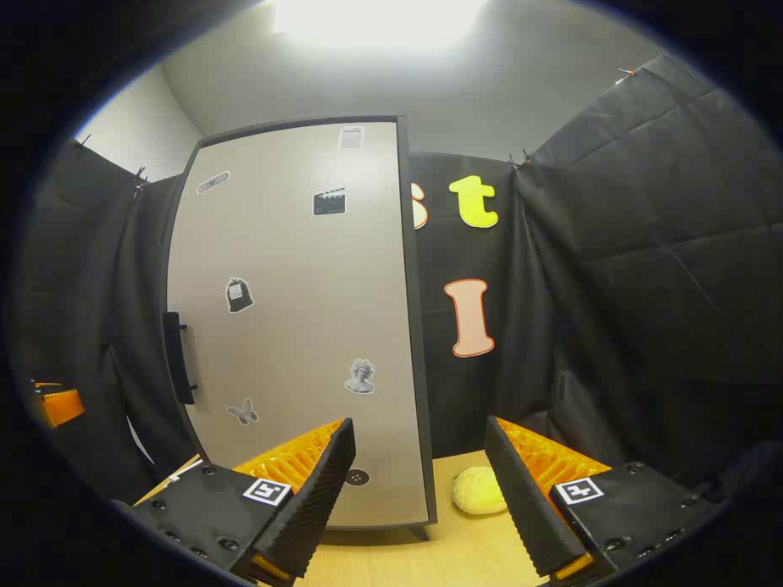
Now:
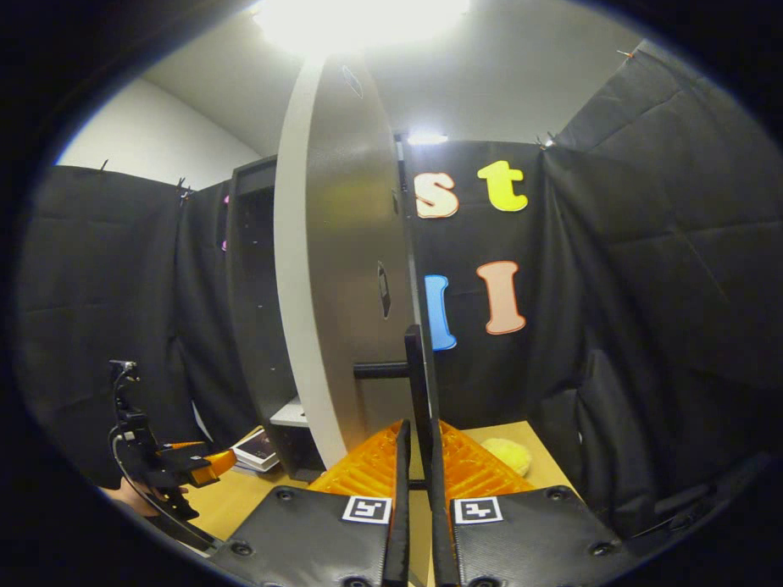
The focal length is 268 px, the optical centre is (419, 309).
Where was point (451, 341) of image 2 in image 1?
hidden
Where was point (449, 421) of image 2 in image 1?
hidden
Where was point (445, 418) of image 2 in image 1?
hidden
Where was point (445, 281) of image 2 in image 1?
hidden
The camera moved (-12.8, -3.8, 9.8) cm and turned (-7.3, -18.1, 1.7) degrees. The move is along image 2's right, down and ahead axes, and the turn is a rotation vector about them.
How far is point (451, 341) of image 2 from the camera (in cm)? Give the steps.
Same point in image 1: hidden, so can't triangulate
Depth ≈ 97.3 cm
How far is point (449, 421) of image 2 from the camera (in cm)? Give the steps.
Same point in image 1: hidden, so can't triangulate
Depth ≈ 104.8 cm
